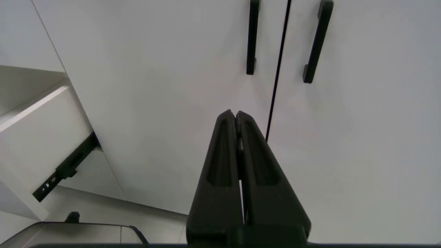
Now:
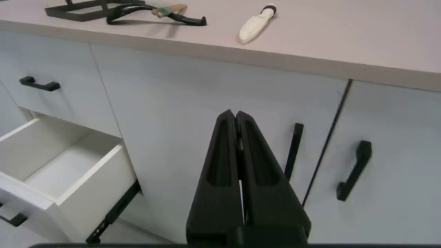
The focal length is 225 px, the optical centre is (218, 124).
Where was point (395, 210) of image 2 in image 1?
[362, 92]
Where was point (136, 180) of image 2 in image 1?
[92, 132]
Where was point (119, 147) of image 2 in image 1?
[65, 88]
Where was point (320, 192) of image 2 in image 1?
[286, 89]
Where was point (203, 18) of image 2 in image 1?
out of view
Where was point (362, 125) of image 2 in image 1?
out of view
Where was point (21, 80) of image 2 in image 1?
out of view
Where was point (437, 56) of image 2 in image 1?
out of view
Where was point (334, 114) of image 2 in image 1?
out of view
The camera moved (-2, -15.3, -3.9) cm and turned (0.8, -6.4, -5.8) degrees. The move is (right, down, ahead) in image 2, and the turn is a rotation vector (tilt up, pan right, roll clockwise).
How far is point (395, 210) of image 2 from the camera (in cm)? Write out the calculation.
Same point in image 1: (362, 92)
Lens distortion: small
With the camera's turn undone = (362, 92) rotated by (-0.8, 6.4, 5.8) degrees = (403, 110)
Parallax in y = 110 - 210 = -100 px
Pixels from centre = 110 - 124 = -14 px
Depth = (focal length × move down - pixels from centre × move ahead) / parallax = (225 × (-15.3) - (-14) × (-3.9)) / (-100) = (-3442.5 - 54.6) / (-100) = -3497.1 / (-100) = 35.0 cm
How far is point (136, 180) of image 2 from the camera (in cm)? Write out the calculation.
Same point in image 1: (92, 132)
Lens distortion: small
With the camera's turn undone = (92, 132) rotated by (-0.8, 6.4, 5.8) degrees = (123, 124)
Parallax in y = 124 - 180 = -56 px
Pixels from centre = 124 - 124 = 0 px
Depth = (focal length × move down - pixels from centre × move ahead) / parallax = (225 × (-15.3) - 0 × (-3.9)) / (-56) = (-3442.5 - 0) / (-56) = -3442.5 / (-56) = 61.5 cm
